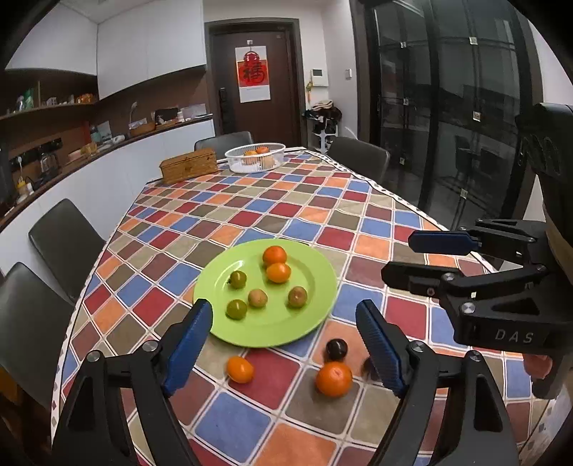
Input: distance from camera to the spot at (354, 322) (centimeters)? A rough figure will do.
Output: About 28 cm
Input: The spot at (230, 96) to the spot at (354, 322), how far (centimeters)? A rough figure will do.
Output: About 240 cm
Input: Taking the spot at (445, 170) as the closer one, how much farther is the spot at (350, 134) (centimeters)? A rough figure will do.
Output: About 77 cm
Input: From the camera, how far is the spot at (248, 298) (centimeters)? A rough figure will do.
Output: About 30 cm
Input: The spot at (442, 188) — depth (centimeters)? A rough figure will do.
Output: About 119 cm
Input: How distant is the spot at (350, 134) from the spot at (442, 188) (centimeters)? A rough figure will do.
Output: About 107 cm
Input: Which is nearest the camera out of the spot at (450, 327) and the spot at (230, 96)?
Output: The spot at (450, 327)
